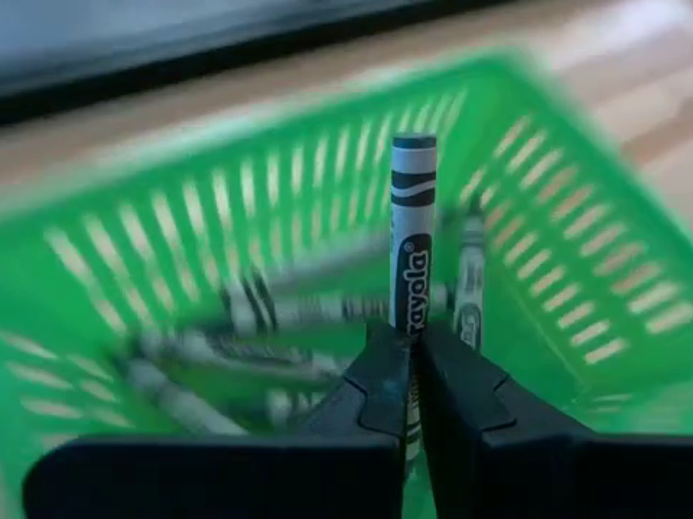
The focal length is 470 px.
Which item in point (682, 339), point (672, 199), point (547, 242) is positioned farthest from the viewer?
point (672, 199)

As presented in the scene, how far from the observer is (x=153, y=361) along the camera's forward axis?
0.139 metres

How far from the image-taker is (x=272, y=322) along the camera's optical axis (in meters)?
0.148

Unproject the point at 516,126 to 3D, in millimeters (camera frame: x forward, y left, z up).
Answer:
(145, -54, 42)

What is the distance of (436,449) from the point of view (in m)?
0.078

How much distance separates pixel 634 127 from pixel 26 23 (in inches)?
11.90

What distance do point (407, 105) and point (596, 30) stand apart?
230mm

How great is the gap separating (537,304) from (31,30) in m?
0.246

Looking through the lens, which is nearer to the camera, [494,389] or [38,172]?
[494,389]

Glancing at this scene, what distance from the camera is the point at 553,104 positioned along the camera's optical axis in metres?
0.134

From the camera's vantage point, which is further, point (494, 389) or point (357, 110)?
point (357, 110)

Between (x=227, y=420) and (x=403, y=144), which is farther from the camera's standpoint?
(x=227, y=420)

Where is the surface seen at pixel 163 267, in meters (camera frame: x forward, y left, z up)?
(0.135, 0.051, -0.002)

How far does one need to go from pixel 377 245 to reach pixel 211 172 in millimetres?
65

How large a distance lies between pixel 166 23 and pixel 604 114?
8.77 inches

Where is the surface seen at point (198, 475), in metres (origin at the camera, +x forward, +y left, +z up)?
(0.035, 0.011, -0.016)

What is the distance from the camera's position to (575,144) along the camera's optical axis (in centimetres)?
13.2

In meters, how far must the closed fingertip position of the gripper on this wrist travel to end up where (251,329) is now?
0.058

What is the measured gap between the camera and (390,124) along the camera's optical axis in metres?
0.145

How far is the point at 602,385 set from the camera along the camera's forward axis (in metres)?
0.144

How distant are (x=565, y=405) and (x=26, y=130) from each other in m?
0.229

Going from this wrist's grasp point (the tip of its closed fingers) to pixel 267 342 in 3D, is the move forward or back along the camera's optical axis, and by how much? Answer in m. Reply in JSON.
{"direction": "forward", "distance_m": 0.037}

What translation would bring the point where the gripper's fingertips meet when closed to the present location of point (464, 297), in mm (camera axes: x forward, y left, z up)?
(42, -23, 8)

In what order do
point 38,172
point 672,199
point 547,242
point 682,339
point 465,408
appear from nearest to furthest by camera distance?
point 465,408, point 682,339, point 547,242, point 38,172, point 672,199

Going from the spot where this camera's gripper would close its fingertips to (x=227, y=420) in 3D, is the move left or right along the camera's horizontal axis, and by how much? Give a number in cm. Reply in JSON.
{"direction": "left", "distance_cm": 4.8}

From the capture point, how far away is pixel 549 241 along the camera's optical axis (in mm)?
148

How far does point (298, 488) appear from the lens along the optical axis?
0.035 m
